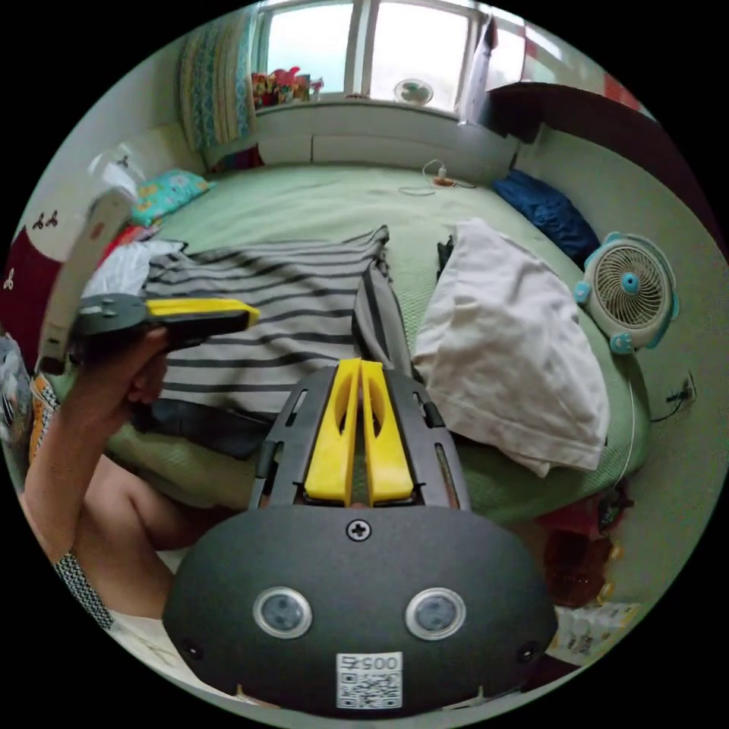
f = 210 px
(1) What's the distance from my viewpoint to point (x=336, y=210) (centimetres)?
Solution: 57.6
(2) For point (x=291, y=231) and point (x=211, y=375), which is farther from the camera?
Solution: point (x=291, y=231)
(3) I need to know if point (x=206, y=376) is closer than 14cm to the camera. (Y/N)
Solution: N
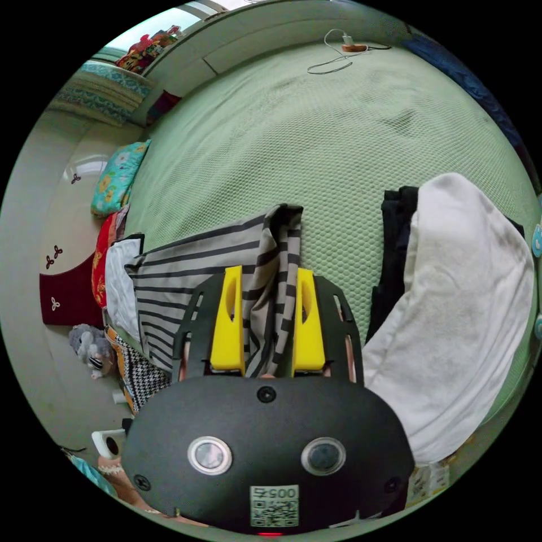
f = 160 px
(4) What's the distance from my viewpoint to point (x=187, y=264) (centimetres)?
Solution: 34.8
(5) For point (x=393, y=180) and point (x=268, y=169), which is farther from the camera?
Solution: point (x=268, y=169)
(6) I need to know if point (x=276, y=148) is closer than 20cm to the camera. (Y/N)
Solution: N
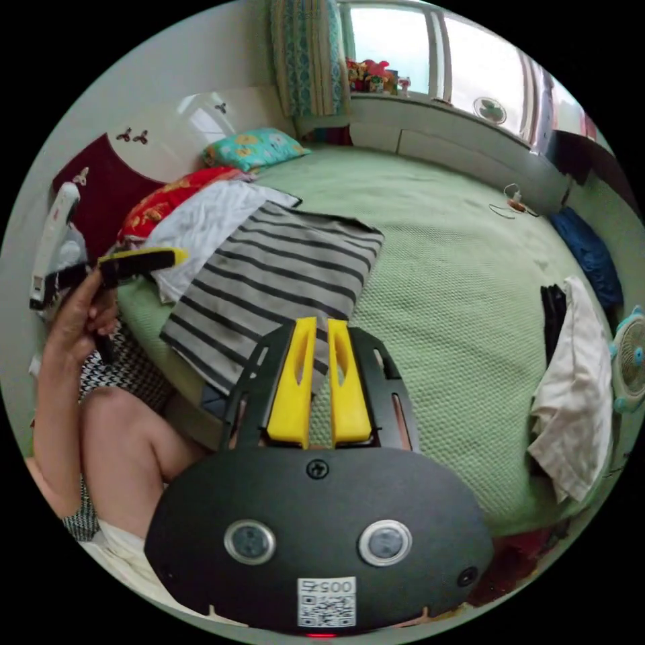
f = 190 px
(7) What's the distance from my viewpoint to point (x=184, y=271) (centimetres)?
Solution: 36.1
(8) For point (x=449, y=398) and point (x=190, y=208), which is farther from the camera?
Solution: point (x=190, y=208)
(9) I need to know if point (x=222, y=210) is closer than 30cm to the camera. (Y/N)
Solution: N
